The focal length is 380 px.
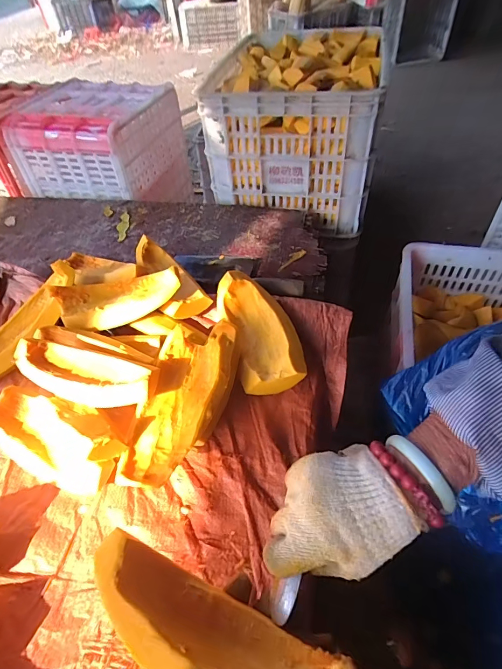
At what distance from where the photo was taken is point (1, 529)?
39.5cm

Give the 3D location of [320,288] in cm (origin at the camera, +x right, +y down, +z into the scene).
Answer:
(11.9, -7.8, 64.4)

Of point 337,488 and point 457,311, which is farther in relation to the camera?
point 457,311

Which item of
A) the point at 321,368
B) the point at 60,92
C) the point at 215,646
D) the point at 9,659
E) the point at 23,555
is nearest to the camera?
the point at 215,646

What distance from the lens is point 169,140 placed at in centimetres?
102.1

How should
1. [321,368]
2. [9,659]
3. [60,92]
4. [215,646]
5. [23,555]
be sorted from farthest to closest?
[60,92], [321,368], [23,555], [9,659], [215,646]

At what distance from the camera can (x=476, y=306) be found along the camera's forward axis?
80.7 centimetres

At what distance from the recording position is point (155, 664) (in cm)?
25.0

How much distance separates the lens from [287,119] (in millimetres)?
700

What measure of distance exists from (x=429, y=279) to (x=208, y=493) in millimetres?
664

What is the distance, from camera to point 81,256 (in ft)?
2.22

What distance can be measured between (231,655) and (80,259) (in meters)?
0.62

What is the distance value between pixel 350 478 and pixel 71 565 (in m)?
0.29

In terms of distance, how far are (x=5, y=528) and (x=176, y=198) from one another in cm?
88.5

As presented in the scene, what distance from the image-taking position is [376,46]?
0.87 m

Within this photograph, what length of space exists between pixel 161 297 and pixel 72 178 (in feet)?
1.77

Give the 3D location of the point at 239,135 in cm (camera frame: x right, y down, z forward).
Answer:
(-2.3, -38.8, 73.3)

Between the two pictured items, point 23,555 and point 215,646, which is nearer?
point 215,646

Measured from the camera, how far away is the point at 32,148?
2.761ft

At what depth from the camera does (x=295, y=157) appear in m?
0.74

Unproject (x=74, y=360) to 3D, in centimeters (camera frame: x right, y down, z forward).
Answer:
(-21.6, 3.1, 46.0)

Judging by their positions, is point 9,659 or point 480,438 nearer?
point 480,438

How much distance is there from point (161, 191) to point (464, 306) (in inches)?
31.06
